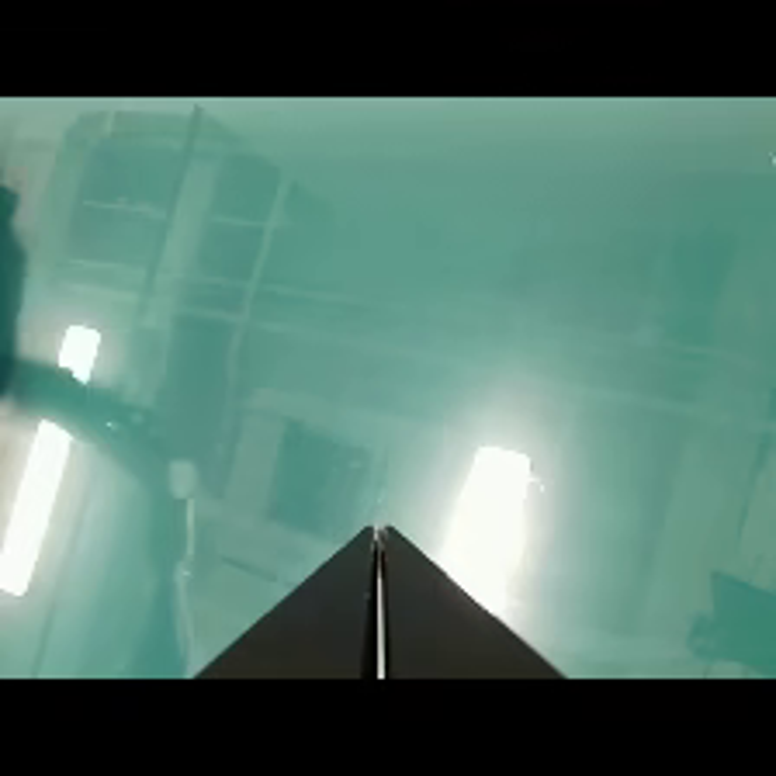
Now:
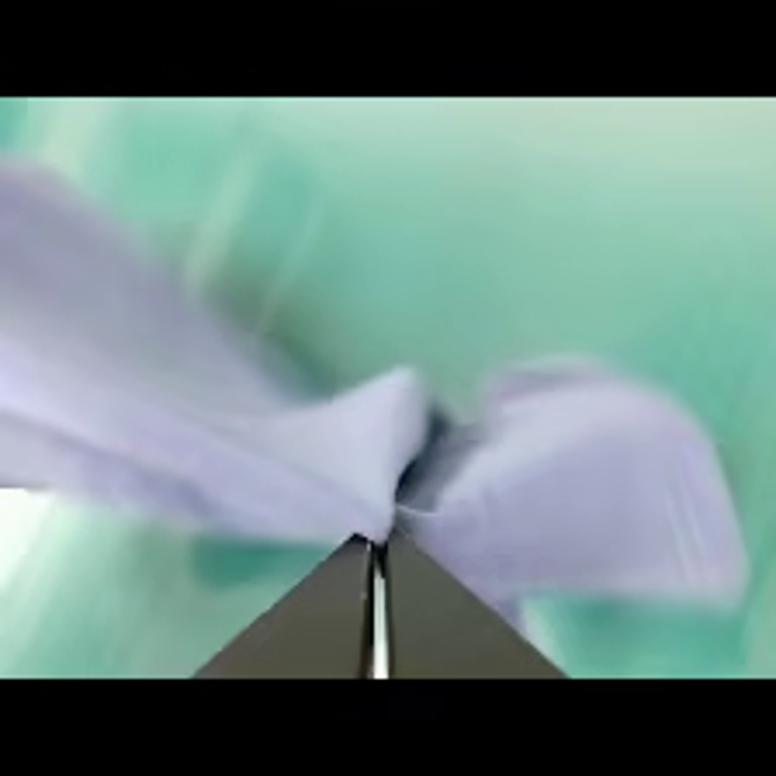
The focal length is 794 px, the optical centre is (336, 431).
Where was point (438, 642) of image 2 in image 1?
on the gripper
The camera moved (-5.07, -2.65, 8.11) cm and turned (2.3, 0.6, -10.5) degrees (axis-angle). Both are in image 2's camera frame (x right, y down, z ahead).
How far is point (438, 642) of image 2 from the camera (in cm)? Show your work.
Match in image 1: it moves with the camera, so can't triangulate
Depth ≈ 11.2 cm
